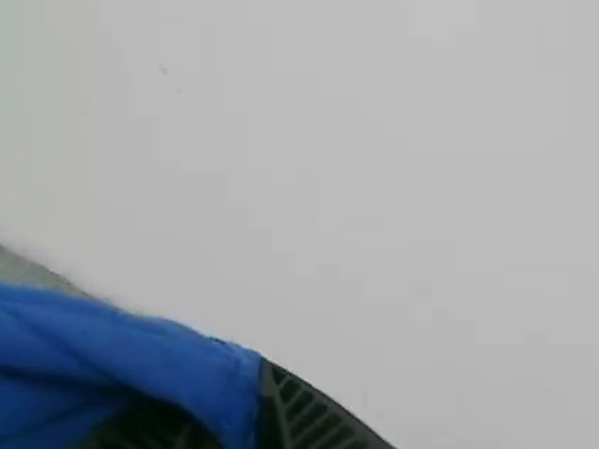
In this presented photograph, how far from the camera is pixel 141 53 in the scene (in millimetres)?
318

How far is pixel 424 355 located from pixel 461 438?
0.288 ft

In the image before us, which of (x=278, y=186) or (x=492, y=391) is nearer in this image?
(x=278, y=186)

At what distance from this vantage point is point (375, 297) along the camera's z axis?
1.340 feet

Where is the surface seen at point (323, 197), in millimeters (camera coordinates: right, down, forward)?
(13, -15, 369)

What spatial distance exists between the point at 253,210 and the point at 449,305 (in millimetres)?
142

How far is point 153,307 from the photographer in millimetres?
395

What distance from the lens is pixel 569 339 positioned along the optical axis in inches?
16.64

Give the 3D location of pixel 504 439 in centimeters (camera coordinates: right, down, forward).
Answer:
(15.2, 16.0, 47.5)

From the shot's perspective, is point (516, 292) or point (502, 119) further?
point (516, 292)

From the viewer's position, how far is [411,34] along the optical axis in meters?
0.319

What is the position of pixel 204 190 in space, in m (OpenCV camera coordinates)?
(-0.054, -0.019, 0.363)

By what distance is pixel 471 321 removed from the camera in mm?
417

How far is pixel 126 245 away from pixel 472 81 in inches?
8.33

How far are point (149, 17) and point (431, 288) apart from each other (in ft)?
0.747

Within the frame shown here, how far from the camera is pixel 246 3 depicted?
1.014 ft

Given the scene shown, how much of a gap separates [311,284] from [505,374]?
0.503 ft

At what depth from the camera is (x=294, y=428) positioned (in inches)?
4.12

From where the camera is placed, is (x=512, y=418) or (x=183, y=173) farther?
(x=512, y=418)

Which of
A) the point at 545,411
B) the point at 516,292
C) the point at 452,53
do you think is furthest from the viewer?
the point at 545,411

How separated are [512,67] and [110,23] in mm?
198

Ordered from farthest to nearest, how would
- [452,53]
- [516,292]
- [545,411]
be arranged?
[545,411], [516,292], [452,53]

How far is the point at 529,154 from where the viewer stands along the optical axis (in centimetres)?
35.3
